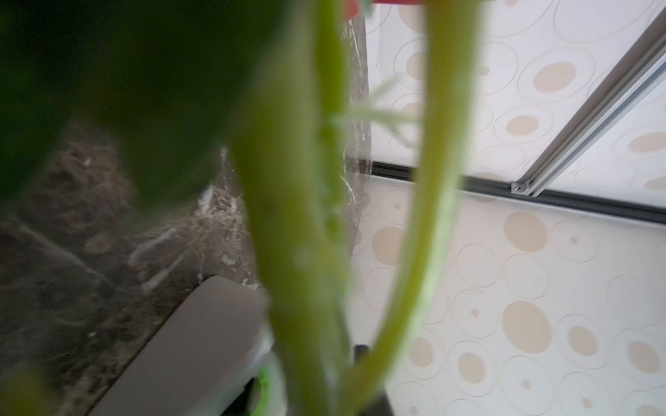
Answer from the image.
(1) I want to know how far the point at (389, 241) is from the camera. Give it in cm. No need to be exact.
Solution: Approx. 71 centimetres
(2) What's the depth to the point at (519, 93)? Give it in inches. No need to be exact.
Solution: Approx. 19 inches
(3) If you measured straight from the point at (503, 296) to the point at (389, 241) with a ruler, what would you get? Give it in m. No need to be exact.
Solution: Approx. 0.30 metres
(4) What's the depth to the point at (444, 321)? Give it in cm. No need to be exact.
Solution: Approx. 61 centimetres
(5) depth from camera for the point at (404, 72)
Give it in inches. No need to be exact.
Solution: Approx. 20 inches
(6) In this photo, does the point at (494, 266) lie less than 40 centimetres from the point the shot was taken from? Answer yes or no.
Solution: No
